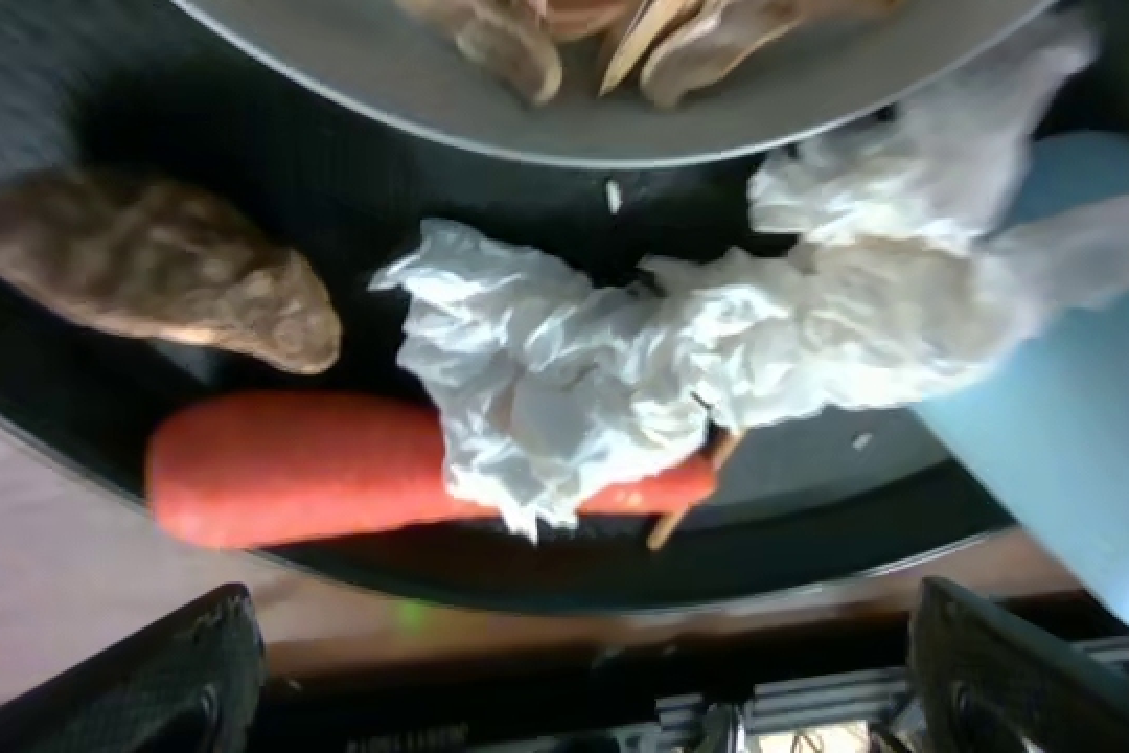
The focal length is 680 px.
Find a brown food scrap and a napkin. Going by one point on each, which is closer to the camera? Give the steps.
Brown food scrap: at (151, 258), depth ~ 11.1 cm
Napkin: at (609, 364), depth ~ 14.6 cm
Comparison: 11.1 < 14.6
Closer: brown food scrap
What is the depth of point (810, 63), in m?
0.12
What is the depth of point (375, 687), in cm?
26.7
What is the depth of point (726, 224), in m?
0.15
